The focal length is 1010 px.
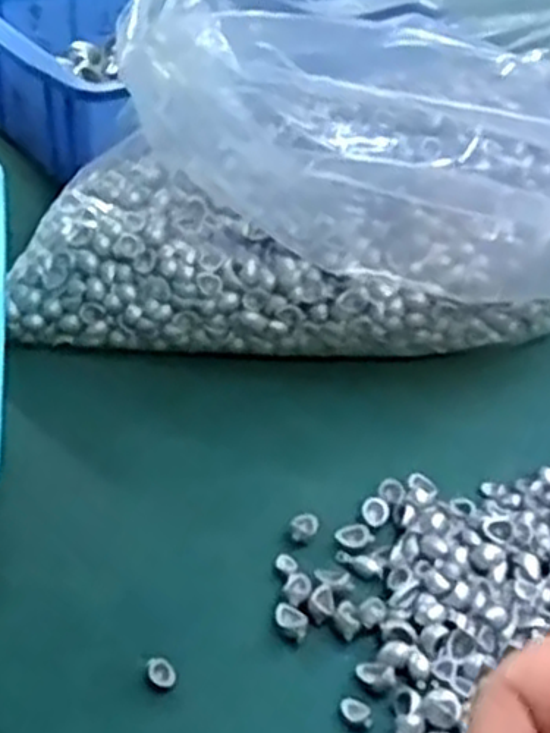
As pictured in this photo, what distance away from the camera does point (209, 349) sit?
1.562 ft

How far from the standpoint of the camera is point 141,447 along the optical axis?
436 mm

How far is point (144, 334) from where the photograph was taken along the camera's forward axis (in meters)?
0.47

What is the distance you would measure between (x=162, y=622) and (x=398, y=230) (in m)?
0.20

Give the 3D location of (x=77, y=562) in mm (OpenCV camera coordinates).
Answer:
(-73, 72, 380)

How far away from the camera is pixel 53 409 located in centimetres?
44.8

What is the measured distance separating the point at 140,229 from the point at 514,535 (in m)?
0.21

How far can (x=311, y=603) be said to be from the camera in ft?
1.21

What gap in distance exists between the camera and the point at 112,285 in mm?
465

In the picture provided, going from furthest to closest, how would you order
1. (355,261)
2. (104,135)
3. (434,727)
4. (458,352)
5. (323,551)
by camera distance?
1. (104,135)
2. (458,352)
3. (355,261)
4. (323,551)
5. (434,727)

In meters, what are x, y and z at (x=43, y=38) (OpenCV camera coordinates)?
(-0.168, -0.237, 0.704)

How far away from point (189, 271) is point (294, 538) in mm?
134

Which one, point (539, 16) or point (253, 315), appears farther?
point (539, 16)

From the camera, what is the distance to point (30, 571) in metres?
0.37

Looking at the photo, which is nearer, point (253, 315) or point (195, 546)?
point (195, 546)

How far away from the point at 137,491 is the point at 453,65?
0.875 feet

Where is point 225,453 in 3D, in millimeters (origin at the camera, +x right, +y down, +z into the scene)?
(-22, 37, 439)

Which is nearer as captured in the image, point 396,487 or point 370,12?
point 396,487

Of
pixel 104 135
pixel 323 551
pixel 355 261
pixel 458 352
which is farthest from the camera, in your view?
pixel 104 135

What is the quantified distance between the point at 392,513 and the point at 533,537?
0.177 feet

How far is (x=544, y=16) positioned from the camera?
51.5 cm

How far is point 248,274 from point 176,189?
2.66 inches

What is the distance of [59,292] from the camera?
1.543 ft
